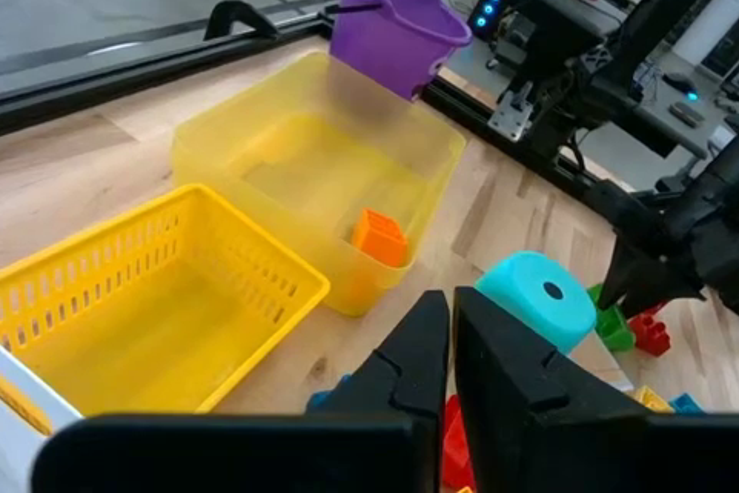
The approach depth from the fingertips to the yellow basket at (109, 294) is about 16.5cm.
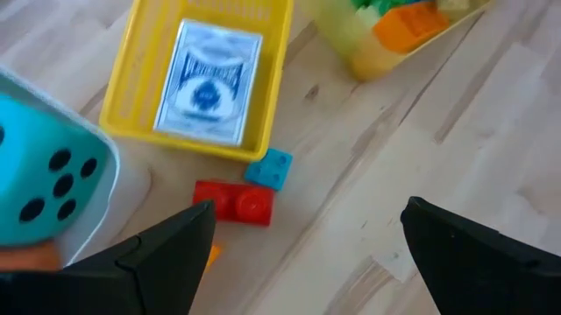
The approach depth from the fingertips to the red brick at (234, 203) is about 9.1cm.
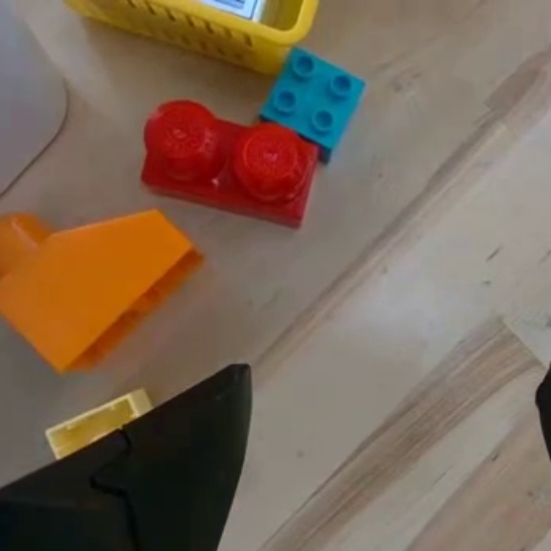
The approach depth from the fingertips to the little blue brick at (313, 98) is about 11.9cm.
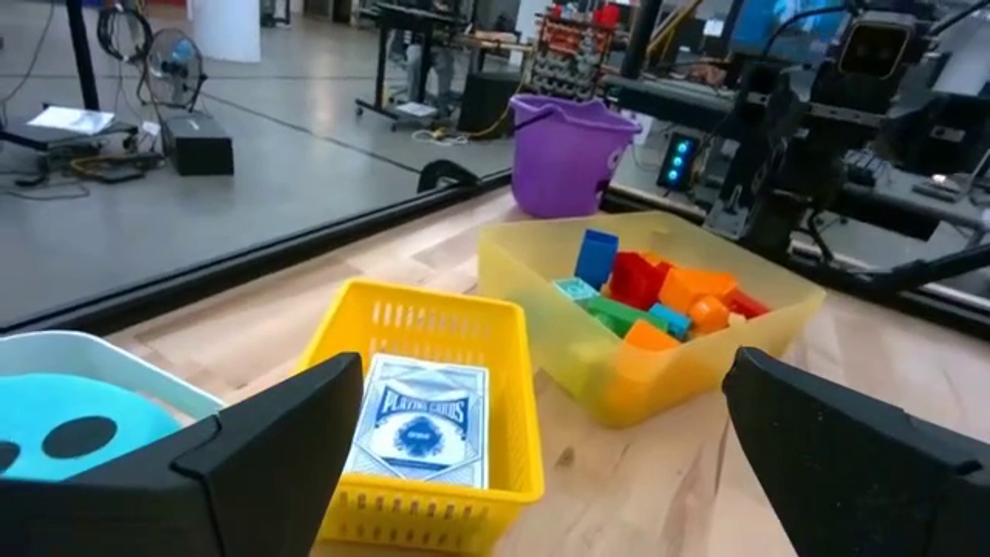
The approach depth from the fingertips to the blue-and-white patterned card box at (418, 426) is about 10.3cm.
